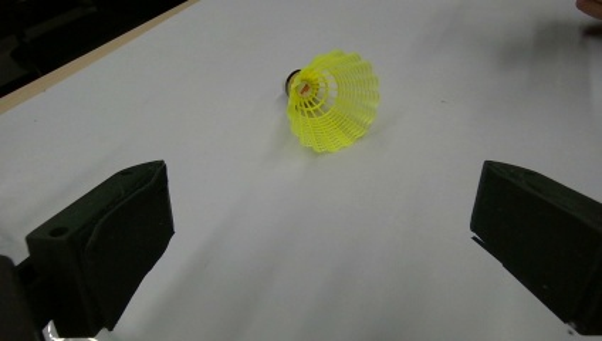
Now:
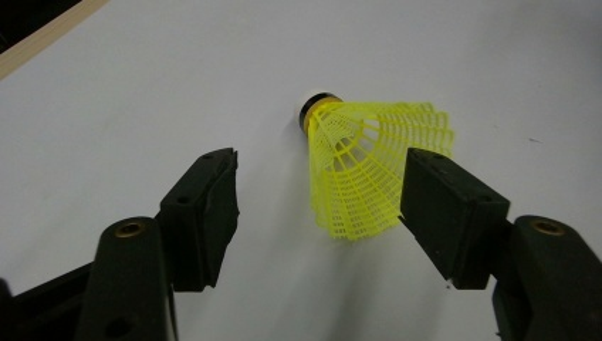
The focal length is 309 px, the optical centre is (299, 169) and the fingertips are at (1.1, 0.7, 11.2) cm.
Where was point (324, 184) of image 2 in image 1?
[300, 123]
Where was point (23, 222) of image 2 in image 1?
[86, 152]
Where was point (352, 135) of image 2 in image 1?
[320, 96]
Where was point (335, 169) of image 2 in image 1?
[308, 116]
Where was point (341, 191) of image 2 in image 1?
[312, 128]
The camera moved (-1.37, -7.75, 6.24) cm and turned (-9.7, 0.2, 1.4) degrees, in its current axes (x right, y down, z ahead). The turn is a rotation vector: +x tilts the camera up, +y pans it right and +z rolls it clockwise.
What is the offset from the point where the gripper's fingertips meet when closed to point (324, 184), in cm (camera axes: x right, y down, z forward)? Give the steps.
Match in image 1: (300, 123)
Lens distortion: small
Without the rotation = (300, 123) rotated by (9.7, -0.2, -1.4) degrees = (297, 68)
Parallax in y = 68 − 184 = -116 px
Pixels from centre = 68 − 169 = -101 px
Depth = (focal length × move down − pixels from centre × move ahead) ÷ parallax = (309 × (-7.75) − (-101) × 6.24) ÷ (-116) = (-2394.75 − (-630.24)) ÷ (-116) = -1764.51 ÷ (-116) = 15.2 cm
Right of the camera = (x − centre x) × depth ÷ focal length = (324 − 299) × 15.2 ÷ 309 = 1.2 cm
Down from the camera = (y − centre y) × depth ÷ focal length = (184 − 169) × 15.2 ÷ 309 = 0.7 cm
From the fingertips = (right, down, depth) − fingertips = (1.2, 0.7, 15.2) − (1.1, 0.7, 11.2) = (0.1, 0.0, 4.0) cm
Between the fingers? no
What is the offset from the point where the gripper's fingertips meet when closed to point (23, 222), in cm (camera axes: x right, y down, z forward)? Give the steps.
Match in image 1: (86, 152)
Lens distortion: small
Without the rotation = (86, 152) rotated by (9.7, -0.2, -1.4) degrees = (79, 104)
Parallax in y = 104 − 222 = -118 px
Pixels from centre = 104 − 169 = -65 px
Depth = (focal length × move down − pixels from centre × move ahead) ÷ parallax = (309 × (-7.75) − (-65) × 6.24) ÷ (-118) = (-2394.75 − (-405.6)) ÷ (-118) = -1989.15 ÷ (-118) = 16.9 cm
Right of the camera ≈ -15.3 cm
Down from the camera ≈ 2.9 cm
From the fingertips = (right, down, depth) − fingertips = (-15.3, 2.9, 16.9) − (1.1, 0.7, 11.2) = (-16.4, 2.2, 5.7) cm
Between the fingers? no
